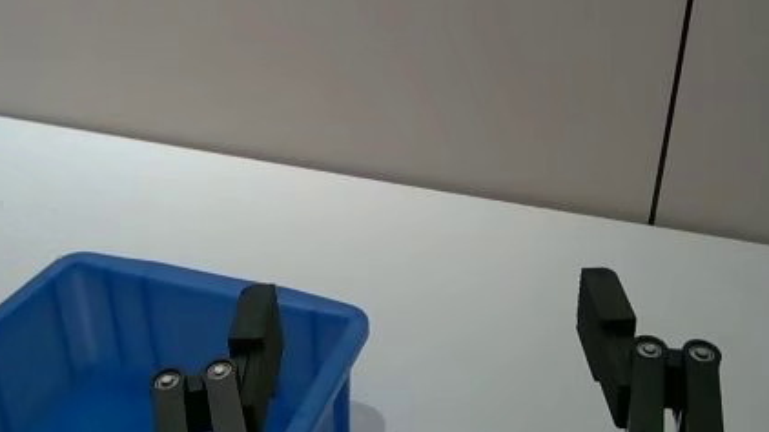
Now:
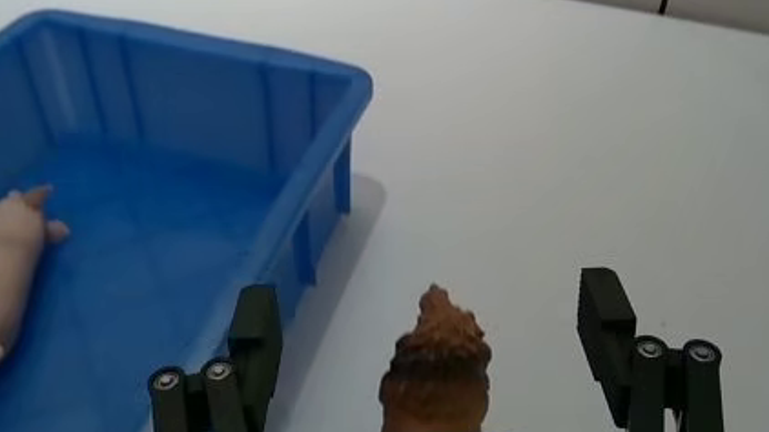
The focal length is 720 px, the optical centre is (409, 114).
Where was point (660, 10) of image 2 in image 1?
[649, 220]
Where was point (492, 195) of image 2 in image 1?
[489, 422]
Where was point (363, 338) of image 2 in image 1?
out of view
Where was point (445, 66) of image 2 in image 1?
[444, 284]
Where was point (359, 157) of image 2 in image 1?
[362, 383]
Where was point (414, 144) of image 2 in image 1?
[414, 368]
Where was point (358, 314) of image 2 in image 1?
out of view
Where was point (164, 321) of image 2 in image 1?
out of view
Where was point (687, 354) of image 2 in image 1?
on the gripper
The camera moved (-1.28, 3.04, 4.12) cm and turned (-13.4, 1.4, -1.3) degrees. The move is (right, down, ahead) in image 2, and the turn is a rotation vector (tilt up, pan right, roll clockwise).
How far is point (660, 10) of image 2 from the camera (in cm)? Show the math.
Match in image 1: (649, 220)
Lens distortion: small
Corrected for the turn = (649, 220) rotated by (13.4, -1.4, 1.3) degrees = (627, 56)
Shift in y = 56 − 10 = 46 px
Pixels from centre = 56 − 114 = -58 px
Depth = (focal length × move down − pixels from centre × move ahead) / shift = (720 × 3.04 − (-58) × 4.12) / 46 = (2188.8 − (-238.96)) / 46 = 2427.76 / 46 = 52.8 cm
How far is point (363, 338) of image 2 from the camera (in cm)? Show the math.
Match in image 1: out of view, so can't triangulate
Estimated depth ≈ 29.7 cm
